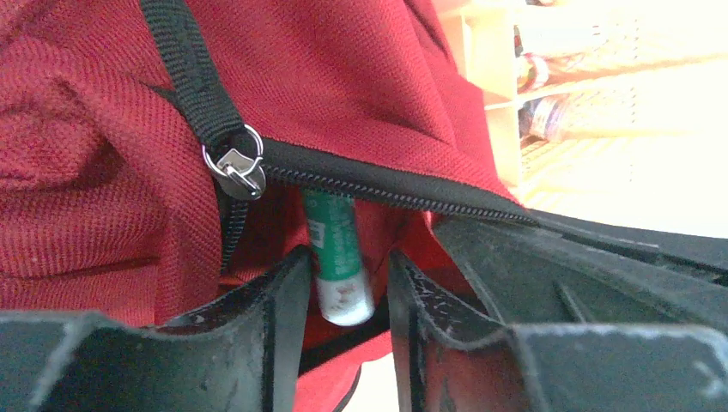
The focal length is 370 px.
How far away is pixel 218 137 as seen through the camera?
73 mm

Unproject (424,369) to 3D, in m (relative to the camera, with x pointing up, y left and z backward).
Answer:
(-0.028, -0.011, -0.065)

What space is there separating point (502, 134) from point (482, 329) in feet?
1.00

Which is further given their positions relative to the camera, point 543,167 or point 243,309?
point 543,167

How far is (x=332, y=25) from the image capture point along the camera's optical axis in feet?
0.29

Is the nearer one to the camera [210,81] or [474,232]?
[210,81]

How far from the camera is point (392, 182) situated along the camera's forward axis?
8.4 cm

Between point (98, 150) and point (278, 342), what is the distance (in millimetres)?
60

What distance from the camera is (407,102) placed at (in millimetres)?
92

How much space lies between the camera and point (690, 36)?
411 mm

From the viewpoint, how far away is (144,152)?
0.07 metres

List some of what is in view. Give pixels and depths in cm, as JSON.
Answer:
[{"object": "bag", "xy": [360, 77], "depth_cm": 9.2}]

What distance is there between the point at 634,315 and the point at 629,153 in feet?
1.65

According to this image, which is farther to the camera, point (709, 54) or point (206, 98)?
point (709, 54)

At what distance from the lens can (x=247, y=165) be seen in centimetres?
7.5

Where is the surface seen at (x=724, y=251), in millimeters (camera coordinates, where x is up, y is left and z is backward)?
(-10, -83, -84)

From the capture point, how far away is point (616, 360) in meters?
0.03
